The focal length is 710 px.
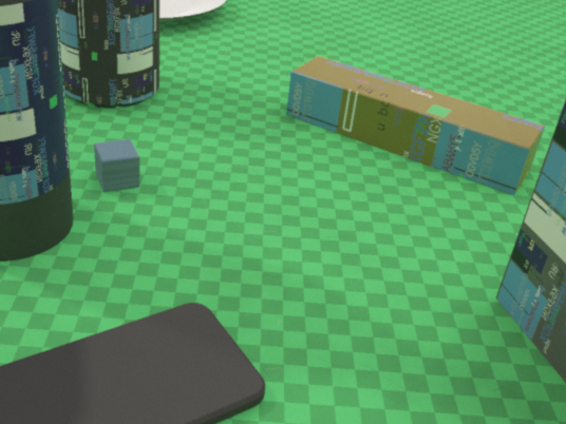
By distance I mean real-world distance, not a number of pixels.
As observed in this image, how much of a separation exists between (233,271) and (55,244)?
0.11m

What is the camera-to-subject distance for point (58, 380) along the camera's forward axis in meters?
0.33

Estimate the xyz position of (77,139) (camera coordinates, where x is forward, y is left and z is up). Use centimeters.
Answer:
(52.8, 15.5, 5.4)

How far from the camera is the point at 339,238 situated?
17.99 inches

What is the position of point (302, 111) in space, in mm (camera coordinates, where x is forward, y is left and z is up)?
(584, -16, 83)

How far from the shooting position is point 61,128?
39.3 cm

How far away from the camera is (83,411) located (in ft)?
1.03

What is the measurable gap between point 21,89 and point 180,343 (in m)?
0.15

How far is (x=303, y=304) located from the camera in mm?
402

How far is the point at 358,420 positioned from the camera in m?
0.34

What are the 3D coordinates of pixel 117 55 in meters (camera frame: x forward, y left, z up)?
(0.545, 0.129, 0.122)

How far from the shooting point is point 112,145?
47.7 cm

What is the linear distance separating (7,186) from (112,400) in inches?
5.31

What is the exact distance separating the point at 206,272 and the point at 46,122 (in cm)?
12.4

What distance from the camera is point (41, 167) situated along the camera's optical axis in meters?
0.39

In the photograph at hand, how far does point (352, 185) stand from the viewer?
0.51 metres
